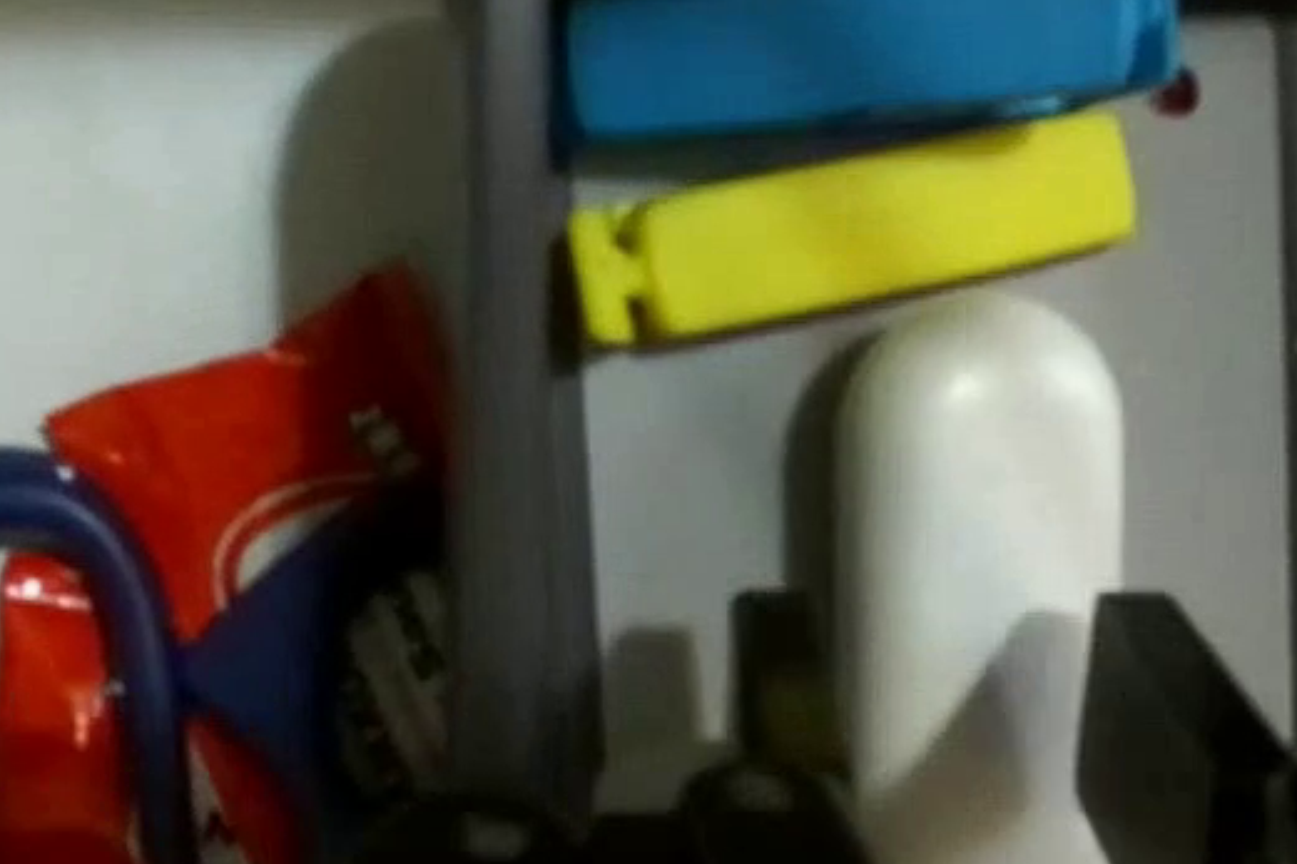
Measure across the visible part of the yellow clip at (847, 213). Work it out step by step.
Real span ≈ 1.5 cm
Endpoints: (837, 160), (865, 307)
Apparent span = √((865 − 837)² + (307 − 160)²) = 150 px
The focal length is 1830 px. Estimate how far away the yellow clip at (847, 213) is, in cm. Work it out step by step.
Depth = focal length × real span ÷ apparent span = 1830 × 1.5 ÷ 150 = 18.3 cm
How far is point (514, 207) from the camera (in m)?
0.140
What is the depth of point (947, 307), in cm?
18.9
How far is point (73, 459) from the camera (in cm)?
18.8
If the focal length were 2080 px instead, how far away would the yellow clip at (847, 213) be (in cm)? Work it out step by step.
Depth = focal length × real span ÷ apparent span = 2080 × 1.5 ÷ 150 = 20.8 cm
